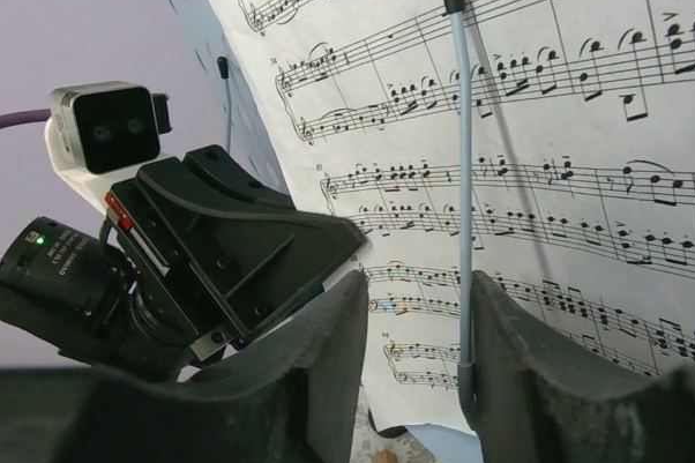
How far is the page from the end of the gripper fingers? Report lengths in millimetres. 88 millimetres.
